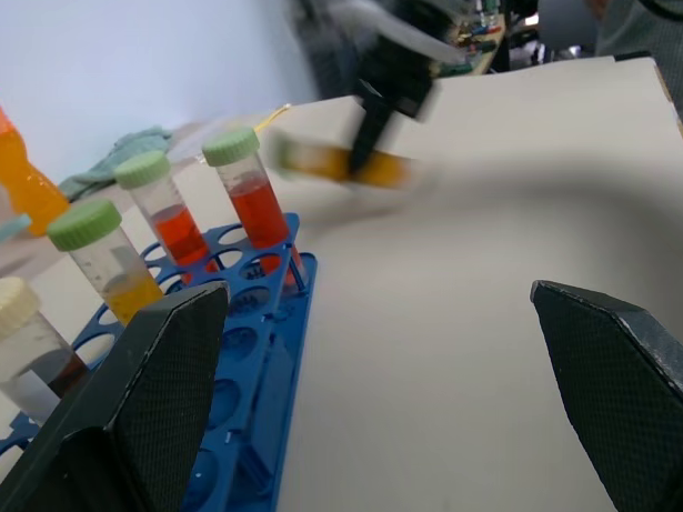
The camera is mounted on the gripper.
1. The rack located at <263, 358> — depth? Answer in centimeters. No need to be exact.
About 21 cm
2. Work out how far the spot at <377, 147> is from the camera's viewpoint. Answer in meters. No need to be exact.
About 0.34 m
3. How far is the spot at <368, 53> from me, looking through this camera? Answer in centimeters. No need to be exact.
About 29 cm
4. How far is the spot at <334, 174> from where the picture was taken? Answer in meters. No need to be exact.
About 0.35 m
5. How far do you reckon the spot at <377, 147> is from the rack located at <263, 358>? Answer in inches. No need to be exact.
About 8 in
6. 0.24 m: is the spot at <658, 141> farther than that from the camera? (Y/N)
Y
